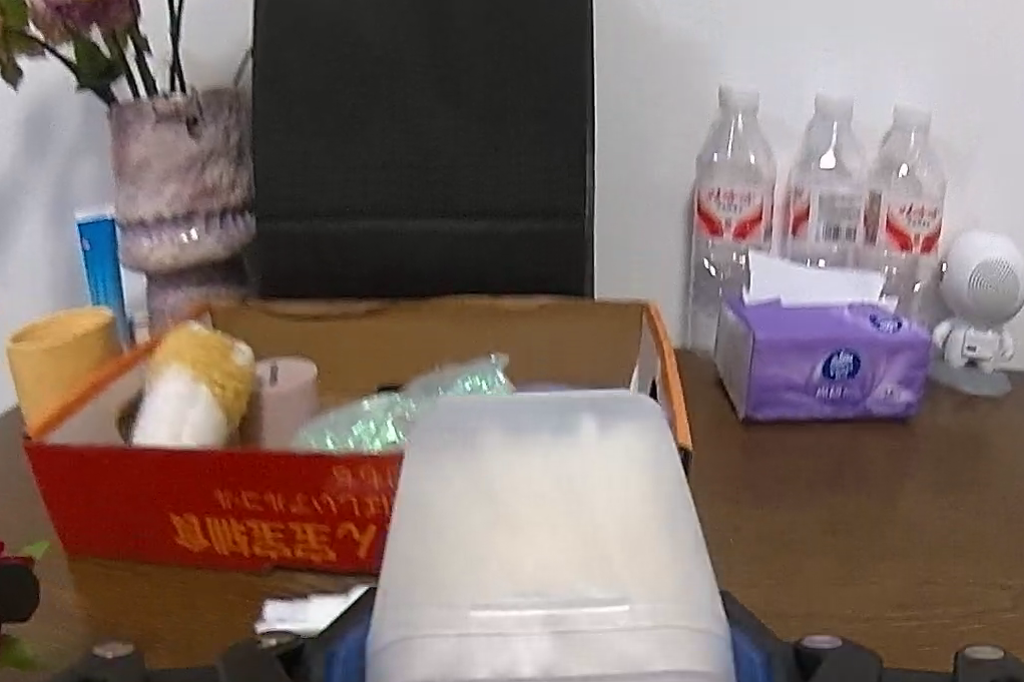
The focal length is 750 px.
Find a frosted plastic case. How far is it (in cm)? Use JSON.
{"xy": [546, 648], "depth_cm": 10.3}
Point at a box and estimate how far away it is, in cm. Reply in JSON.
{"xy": [786, 363], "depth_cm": 47.5}
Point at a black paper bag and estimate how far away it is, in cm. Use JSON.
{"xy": [424, 91], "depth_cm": 47.3}
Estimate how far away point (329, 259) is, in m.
0.529
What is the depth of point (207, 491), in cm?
31.4
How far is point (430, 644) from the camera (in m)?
0.103
